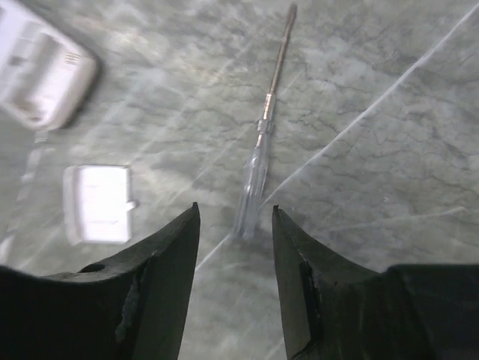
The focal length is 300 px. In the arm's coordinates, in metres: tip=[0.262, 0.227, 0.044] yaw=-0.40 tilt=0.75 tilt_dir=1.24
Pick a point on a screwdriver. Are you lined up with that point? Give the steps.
Screwdriver: pixel (257, 165)
Spot straight below the gripper: (240, 201)
Gap right in the picture ~ 0.010 m
Gap up in the picture ~ 0.023 m
Picture right, in the arm's axes = (cos(yaw), sin(yaw)) = (cos(-0.40), sin(-0.40)) = (0.921, -0.389)
Picture up, in the arm's axes = (-sin(yaw), cos(yaw)) = (0.389, 0.921)
Move = gap right * picture right + gap up * picture up = 0.010 * (0.921, -0.389) + 0.023 * (0.389, 0.921) = (0.018, 0.017) m
Goal = tip + move = (0.262, 0.227) + (0.018, 0.017) = (0.280, 0.244) m
Distance to move = sqrt(0.018**2 + 0.017**2) = 0.025 m
Lined up (within 0.02 m)? 0.025 >= 0.02, so no
